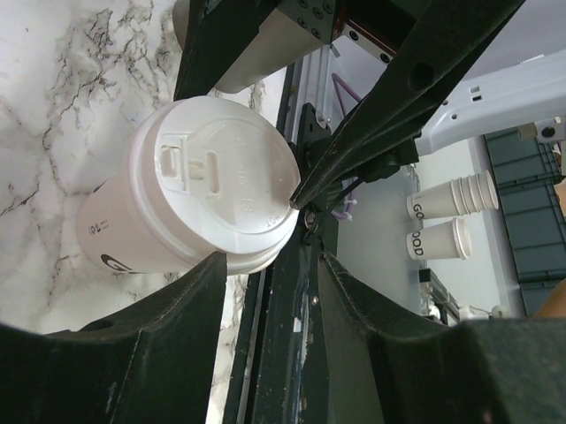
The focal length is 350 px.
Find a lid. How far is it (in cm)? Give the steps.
Pixel: (226, 171)
Endpoints: (167, 114), (287, 233)
Size in the image = sqrt((287 - 167)**2 + (233 - 114)**2) = 169 px
Physical size ~ 7.6 cm
Depth = focal length * physical size / size in the image = 350 * 7.6 / 169 = 15.7 cm
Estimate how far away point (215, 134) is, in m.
0.161
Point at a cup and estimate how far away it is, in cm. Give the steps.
Pixel: (447, 240)
Endpoints: (407, 240), (469, 238)
Size in the image = sqrt((469 - 407)**2 + (240 - 238)**2) = 62 px
Physical size ~ 12.6 cm
Depth = focal length * physical size / size in the image = 350 * 12.6 / 62 = 71.1 cm
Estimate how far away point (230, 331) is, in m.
0.302
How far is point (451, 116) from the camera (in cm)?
36.0
